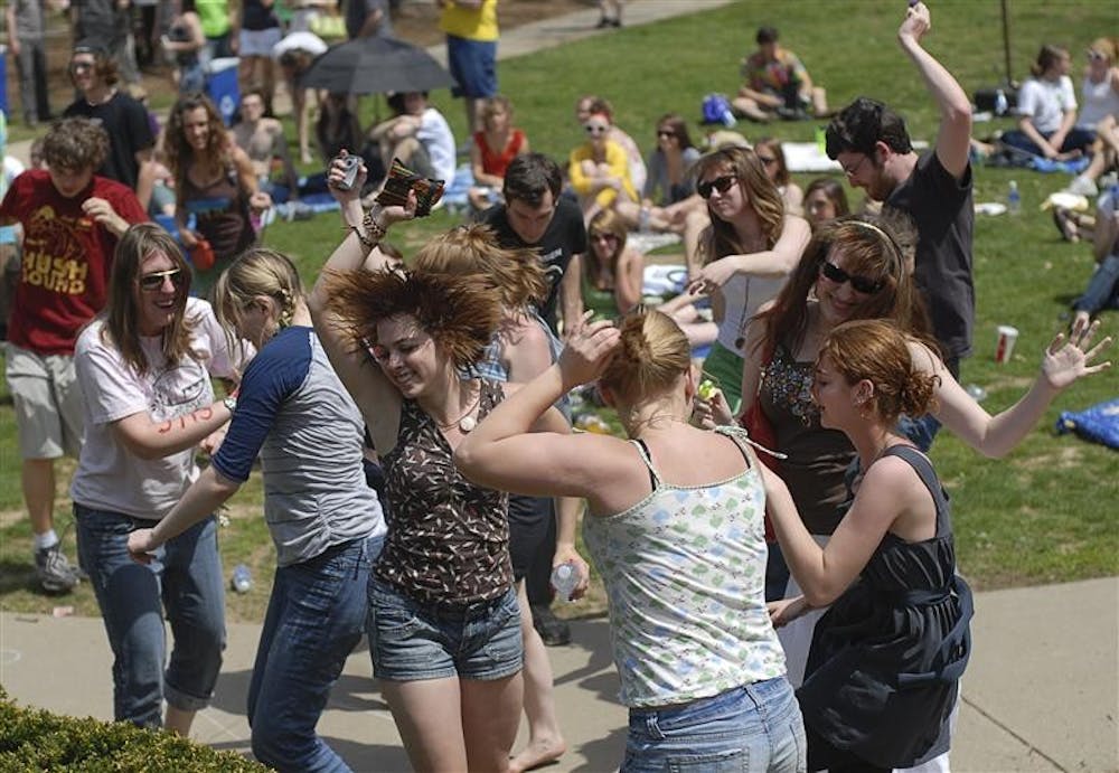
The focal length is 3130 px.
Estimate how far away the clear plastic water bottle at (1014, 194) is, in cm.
2578.6
